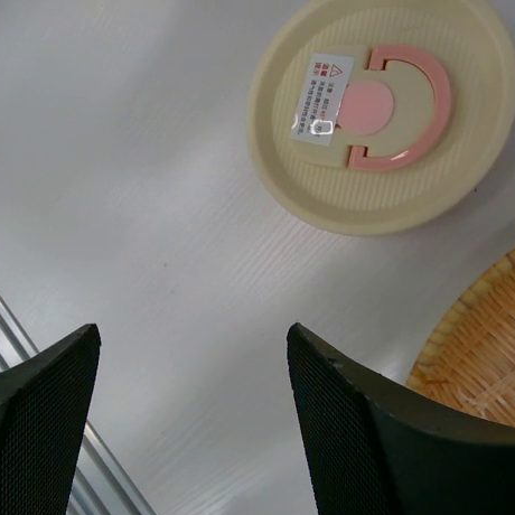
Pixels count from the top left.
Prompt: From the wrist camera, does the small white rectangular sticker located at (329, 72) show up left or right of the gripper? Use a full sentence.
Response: From the hand's current position, the small white rectangular sticker located at (329, 72) is to the right.

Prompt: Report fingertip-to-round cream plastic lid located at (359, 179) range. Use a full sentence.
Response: The separation between the fingertips and the round cream plastic lid located at (359, 179) measures 11.3 cm.

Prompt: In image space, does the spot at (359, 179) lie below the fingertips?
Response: No.

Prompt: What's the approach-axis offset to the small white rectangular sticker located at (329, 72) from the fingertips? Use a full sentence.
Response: Along the tool axis, the small white rectangular sticker located at (329, 72) sits beyond the tool tip by 11.8 cm.

